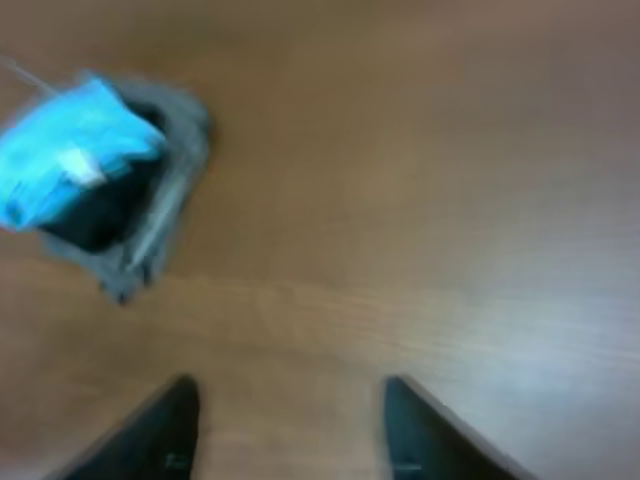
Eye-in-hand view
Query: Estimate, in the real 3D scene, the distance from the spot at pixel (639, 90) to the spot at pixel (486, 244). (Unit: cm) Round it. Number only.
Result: 19
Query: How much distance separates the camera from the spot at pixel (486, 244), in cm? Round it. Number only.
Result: 41
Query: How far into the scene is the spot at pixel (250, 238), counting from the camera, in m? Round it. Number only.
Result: 0.53
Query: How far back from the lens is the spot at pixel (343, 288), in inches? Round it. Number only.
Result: 18
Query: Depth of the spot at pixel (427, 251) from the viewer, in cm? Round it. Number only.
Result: 43
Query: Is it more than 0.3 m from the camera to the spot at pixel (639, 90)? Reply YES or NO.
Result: YES
